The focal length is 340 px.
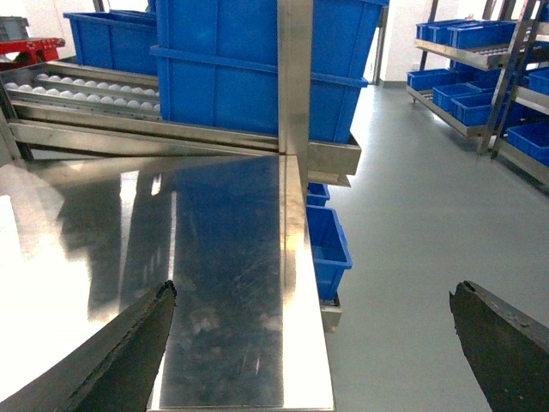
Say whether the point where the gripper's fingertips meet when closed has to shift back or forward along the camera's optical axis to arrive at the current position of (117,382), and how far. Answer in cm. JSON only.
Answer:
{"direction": "back", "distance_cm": 2.6}

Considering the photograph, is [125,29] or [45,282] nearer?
[45,282]

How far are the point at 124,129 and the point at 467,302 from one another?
822 millimetres

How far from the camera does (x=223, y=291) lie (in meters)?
0.392

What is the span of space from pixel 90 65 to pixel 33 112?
516 millimetres

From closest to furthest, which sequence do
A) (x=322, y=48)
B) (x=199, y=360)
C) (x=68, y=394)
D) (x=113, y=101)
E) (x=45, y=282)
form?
(x=68, y=394)
(x=199, y=360)
(x=45, y=282)
(x=322, y=48)
(x=113, y=101)

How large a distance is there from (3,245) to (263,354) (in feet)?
1.314

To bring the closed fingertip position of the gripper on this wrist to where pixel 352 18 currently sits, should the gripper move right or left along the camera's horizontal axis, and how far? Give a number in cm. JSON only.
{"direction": "right", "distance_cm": 13.8}

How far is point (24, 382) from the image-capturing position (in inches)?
11.63

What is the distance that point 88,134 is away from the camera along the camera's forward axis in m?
0.743

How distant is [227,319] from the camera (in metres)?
0.356

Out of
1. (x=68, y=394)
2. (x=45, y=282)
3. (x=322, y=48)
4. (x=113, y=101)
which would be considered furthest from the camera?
(x=113, y=101)

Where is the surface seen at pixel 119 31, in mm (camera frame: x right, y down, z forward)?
(-531, -599, 1123)

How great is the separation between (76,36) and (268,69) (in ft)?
2.575

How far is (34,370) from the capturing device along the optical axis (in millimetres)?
304

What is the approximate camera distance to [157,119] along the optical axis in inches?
30.93

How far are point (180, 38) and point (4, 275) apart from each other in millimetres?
560

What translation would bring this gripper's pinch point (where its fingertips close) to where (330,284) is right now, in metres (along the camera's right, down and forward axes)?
(0.153, 0.211, 1.015)

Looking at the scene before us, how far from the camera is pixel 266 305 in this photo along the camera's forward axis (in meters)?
0.374

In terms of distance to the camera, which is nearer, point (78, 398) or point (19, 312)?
point (78, 398)

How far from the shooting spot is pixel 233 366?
0.308 metres

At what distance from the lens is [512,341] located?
2.93 inches

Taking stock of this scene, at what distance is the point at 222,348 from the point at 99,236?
27.5 centimetres

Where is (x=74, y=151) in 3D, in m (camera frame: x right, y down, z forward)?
(-0.467, -0.139, 0.771)

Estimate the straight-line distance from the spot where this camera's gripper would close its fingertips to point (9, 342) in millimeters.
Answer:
370

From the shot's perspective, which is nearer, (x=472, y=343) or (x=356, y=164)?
(x=472, y=343)

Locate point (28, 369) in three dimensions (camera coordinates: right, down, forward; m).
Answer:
(-0.226, 0.141, 0.305)
